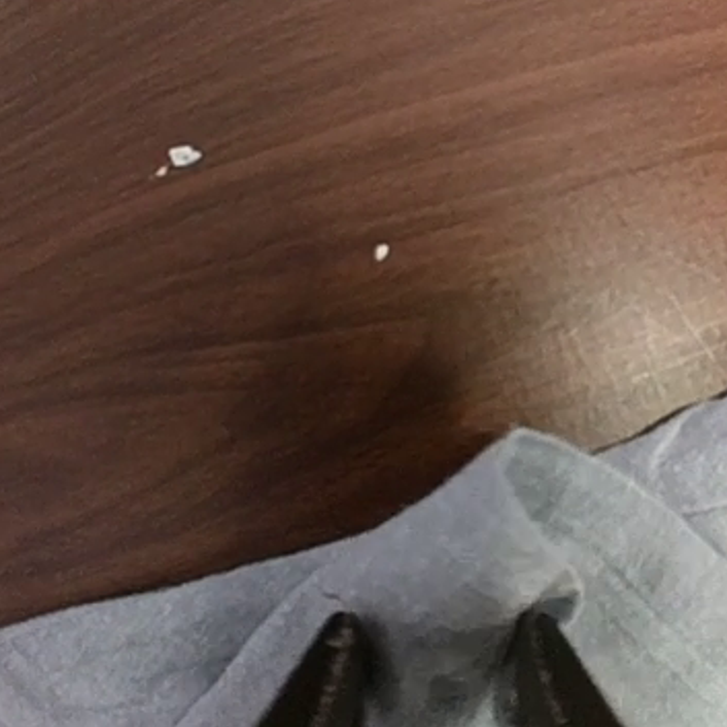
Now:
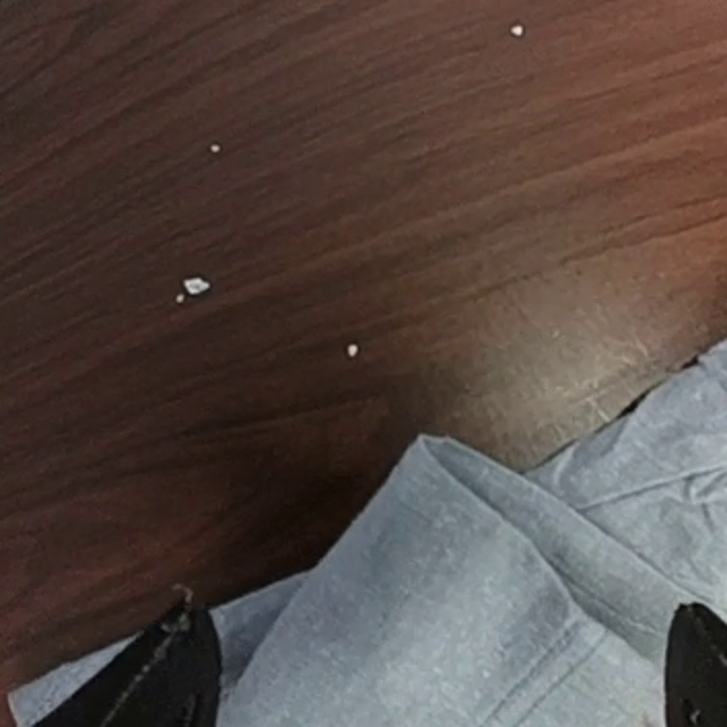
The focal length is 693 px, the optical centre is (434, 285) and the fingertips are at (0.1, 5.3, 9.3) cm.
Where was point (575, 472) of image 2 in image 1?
[683, 457]
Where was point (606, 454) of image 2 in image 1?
out of view
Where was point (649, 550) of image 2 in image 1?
out of view
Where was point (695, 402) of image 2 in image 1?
out of view
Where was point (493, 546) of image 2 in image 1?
[554, 565]
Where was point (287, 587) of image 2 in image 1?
[257, 579]
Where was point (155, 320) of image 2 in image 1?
[129, 198]
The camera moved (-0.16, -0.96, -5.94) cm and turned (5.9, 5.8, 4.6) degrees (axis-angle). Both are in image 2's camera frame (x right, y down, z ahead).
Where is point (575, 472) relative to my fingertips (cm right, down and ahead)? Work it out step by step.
Same point in image 1: (683, 457)
Lens distortion: too large to triangulate
Depth ≈ 18.0 cm
Right of the camera ≈ 3.8 cm
Down from the camera ≈ 5.0 cm
From the fingertips = (right, down, depth) - fingertips = (3.8, 5.0, 18.0) - (0.1, 5.3, 9.3) = (3.7, -0.3, 8.7) cm
Between the fingers? no
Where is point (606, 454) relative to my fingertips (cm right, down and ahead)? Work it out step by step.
Same point in image 1: out of view, so can't triangulate
Depth ≈ 17.8 cm
Right of the camera ≈ 4.6 cm
Down from the camera ≈ 4.5 cm
From the fingertips = (right, down, depth) - fingertips = (4.6, 4.5, 17.8) - (0.1, 5.3, 9.3) = (4.5, -0.8, 8.5) cm
Between the fingers? no
